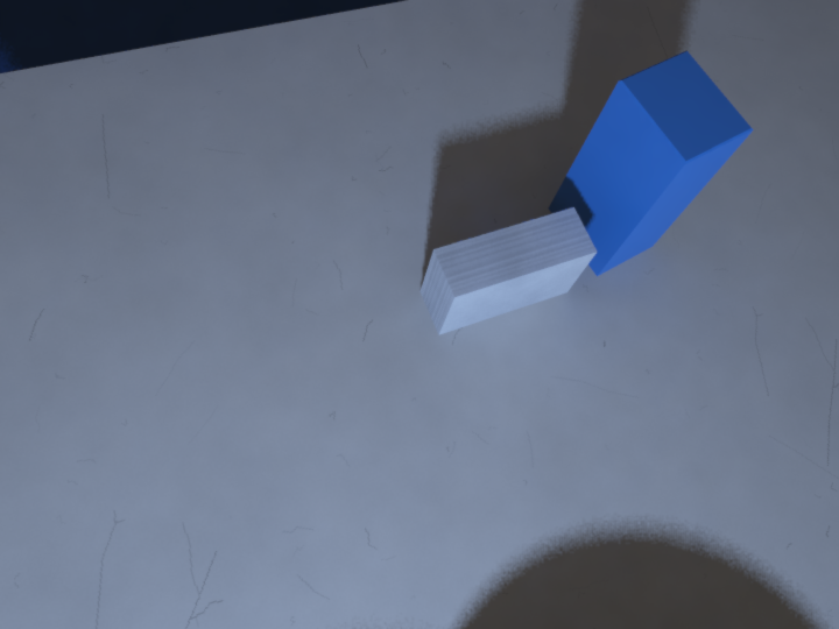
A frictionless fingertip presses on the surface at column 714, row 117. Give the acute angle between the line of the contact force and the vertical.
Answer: ~0°
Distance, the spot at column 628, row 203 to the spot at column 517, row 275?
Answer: ~6 cm
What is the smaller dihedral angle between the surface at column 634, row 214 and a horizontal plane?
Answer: ~90°
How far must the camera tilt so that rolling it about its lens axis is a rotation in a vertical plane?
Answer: ~66°
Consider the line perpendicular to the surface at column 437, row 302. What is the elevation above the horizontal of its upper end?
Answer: ~0°
